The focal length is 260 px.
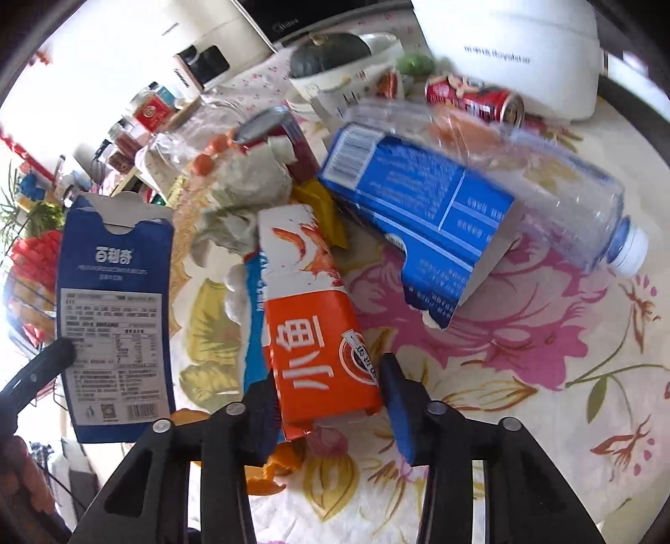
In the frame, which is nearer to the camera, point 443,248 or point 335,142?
point 443,248

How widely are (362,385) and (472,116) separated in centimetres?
16.4

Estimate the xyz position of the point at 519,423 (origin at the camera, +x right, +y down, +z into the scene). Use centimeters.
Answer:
(6.0, 4.3, 6.2)

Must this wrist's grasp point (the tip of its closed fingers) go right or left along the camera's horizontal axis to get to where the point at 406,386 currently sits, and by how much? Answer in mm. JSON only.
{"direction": "right", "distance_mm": 25}

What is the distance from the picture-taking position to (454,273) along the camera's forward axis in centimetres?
10.8

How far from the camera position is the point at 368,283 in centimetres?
16.7

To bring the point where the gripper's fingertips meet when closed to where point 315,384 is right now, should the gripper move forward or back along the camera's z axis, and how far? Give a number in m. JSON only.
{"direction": "back", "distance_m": 0.035}

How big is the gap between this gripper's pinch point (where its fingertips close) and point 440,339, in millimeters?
58

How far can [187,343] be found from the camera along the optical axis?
220mm

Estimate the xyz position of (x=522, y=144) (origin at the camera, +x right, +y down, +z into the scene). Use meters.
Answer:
(0.103, -0.083, 0.097)

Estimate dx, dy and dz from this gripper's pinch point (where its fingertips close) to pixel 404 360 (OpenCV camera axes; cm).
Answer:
(3.7, 0.0, 0.9)

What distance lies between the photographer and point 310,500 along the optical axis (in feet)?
0.397

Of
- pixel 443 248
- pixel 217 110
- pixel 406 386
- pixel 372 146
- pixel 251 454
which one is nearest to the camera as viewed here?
pixel 251 454

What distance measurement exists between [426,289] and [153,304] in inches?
6.77

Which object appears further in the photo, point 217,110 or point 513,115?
point 217,110

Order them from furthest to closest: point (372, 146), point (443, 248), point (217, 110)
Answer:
point (217, 110), point (372, 146), point (443, 248)

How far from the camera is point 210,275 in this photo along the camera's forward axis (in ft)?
0.805

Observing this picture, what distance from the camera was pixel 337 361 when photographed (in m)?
0.100

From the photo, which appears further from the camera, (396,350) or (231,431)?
(396,350)

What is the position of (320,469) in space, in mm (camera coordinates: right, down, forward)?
(-10, 104, 129)

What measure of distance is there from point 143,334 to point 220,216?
96 millimetres

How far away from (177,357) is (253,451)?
20.7 centimetres

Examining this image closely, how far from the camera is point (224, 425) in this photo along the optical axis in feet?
0.221

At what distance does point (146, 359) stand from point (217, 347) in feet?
0.227

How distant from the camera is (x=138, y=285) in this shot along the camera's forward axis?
138 mm

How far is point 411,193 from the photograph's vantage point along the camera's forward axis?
0.120 meters

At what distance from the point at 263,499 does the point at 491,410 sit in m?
0.155
